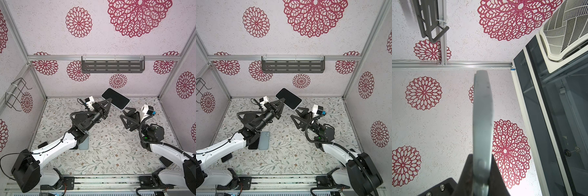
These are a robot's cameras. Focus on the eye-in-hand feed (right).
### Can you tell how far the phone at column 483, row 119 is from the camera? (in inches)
2.4in

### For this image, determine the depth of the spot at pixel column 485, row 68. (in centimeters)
85.5cm

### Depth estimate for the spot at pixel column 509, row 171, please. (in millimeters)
704mm

